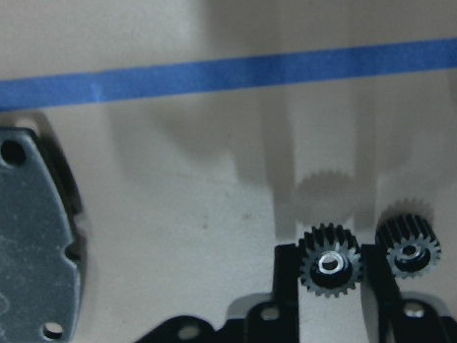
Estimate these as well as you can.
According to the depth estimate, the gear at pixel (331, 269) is 15.6 centimetres from the camera.
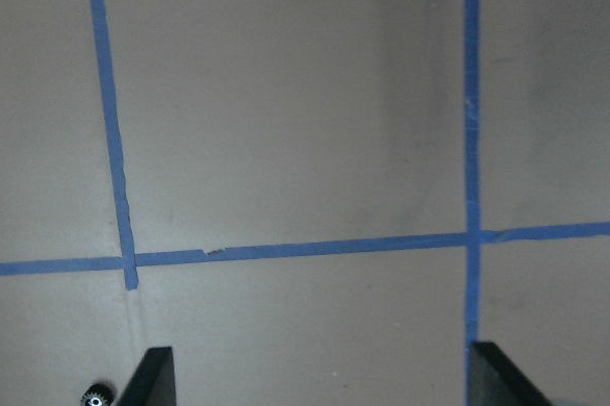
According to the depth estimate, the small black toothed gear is 36.7 centimetres from the camera.
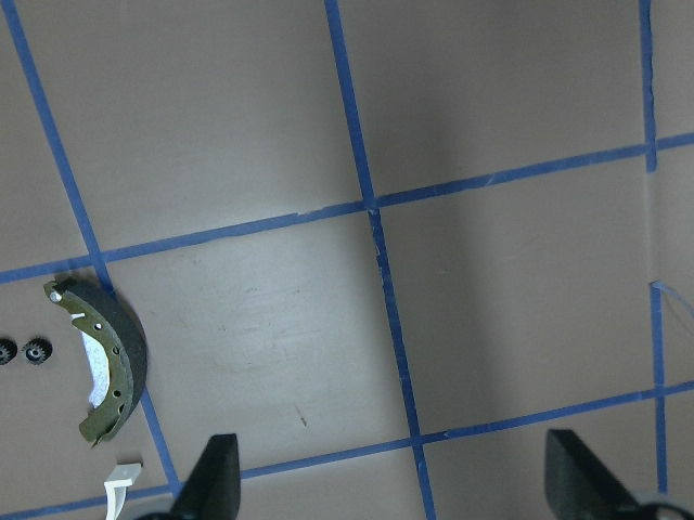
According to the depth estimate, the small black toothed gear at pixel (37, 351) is 44.7 centimetres from the camera.
